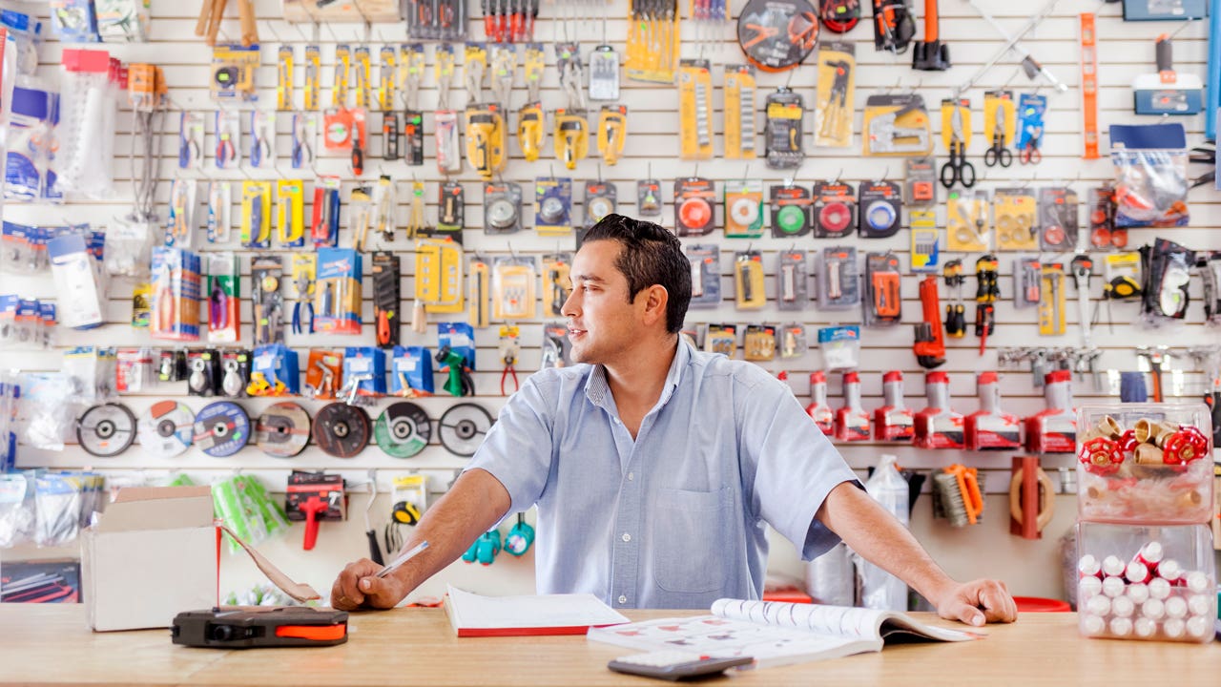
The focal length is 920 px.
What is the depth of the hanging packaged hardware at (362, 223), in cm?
395.5
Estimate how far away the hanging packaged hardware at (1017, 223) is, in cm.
394.3
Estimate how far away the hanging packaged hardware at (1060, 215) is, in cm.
393.6
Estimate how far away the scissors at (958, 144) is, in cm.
398.4
